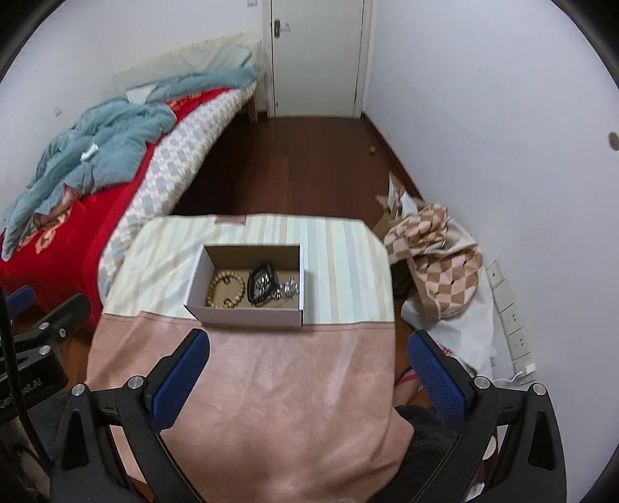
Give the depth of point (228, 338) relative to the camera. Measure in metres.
0.374 m from the camera.
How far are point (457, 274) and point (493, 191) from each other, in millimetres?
Roughly 341 mm.
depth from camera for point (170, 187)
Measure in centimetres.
Estimated at 63.4 cm.
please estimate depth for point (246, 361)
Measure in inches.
Depth: 13.9 in.
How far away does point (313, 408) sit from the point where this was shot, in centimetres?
31.1 cm, roughly.
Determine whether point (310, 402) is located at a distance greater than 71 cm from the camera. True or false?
False.
